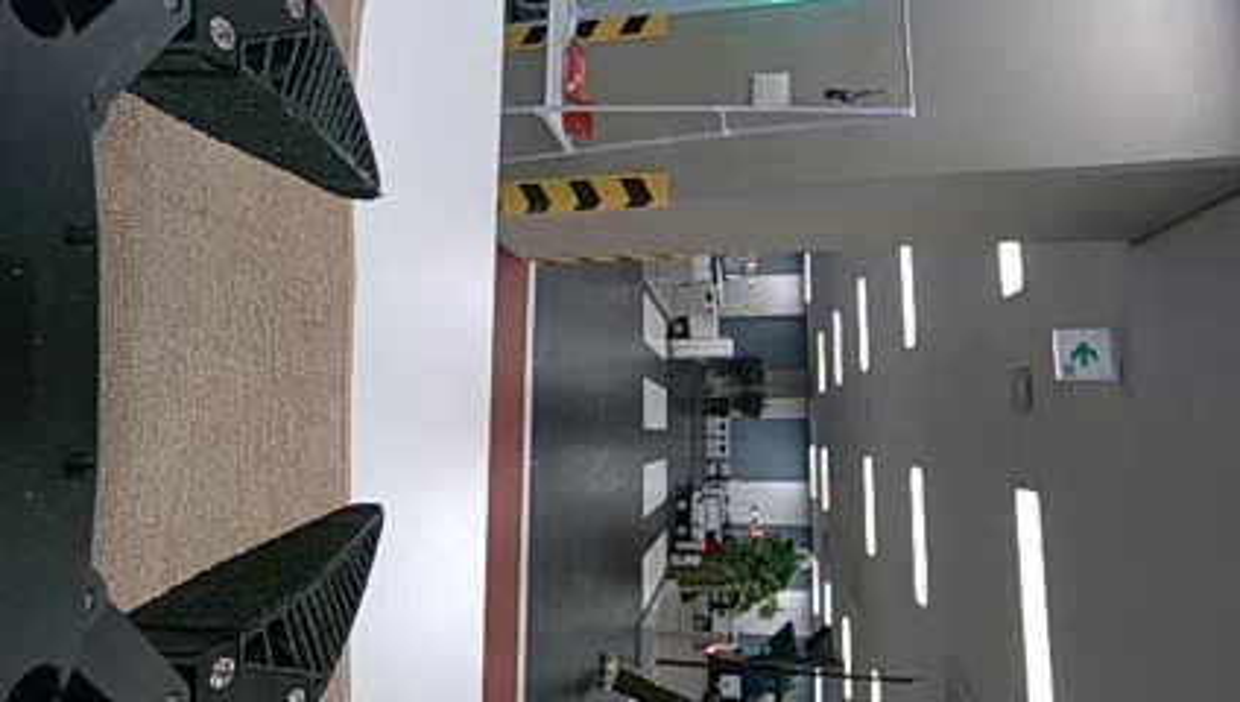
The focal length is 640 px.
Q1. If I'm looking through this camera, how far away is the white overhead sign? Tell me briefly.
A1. The camera sees the white overhead sign at a depth of 2.8 metres.

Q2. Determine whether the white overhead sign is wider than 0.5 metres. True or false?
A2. False

